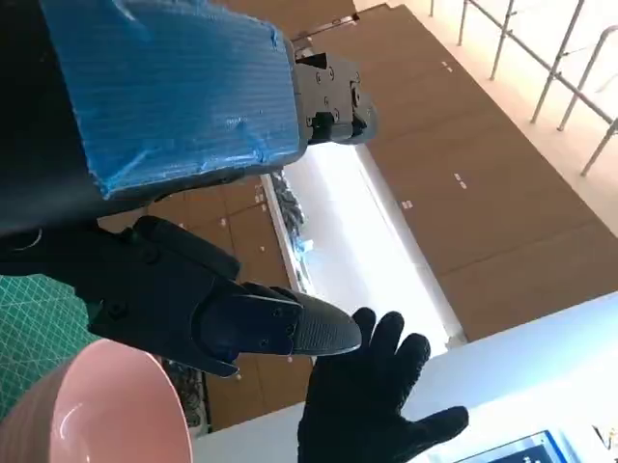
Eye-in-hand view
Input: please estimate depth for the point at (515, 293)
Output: About 185 cm
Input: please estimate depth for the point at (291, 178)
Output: About 271 cm
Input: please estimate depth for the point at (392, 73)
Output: About 277 cm
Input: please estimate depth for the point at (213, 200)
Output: About 245 cm
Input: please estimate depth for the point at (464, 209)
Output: About 212 cm
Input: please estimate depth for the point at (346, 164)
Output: About 263 cm
